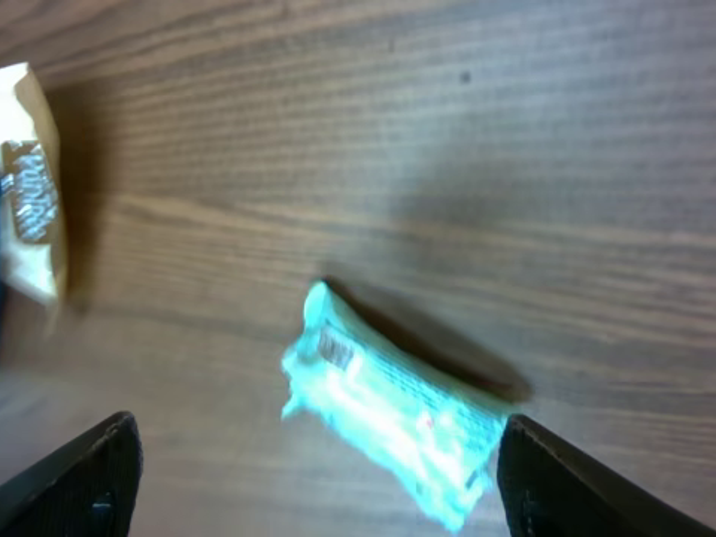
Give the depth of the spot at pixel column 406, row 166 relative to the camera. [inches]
About 9.8 inches from the camera.

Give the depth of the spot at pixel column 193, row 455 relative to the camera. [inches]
About 12.8 inches from the camera.

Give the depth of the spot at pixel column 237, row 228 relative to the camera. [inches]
About 11.0 inches from the camera.

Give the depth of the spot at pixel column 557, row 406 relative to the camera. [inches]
About 10.2 inches from the camera.

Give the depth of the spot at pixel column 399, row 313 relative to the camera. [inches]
About 10.5 inches from the camera.

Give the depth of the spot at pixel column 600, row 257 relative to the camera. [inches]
About 9.4 inches from the camera.

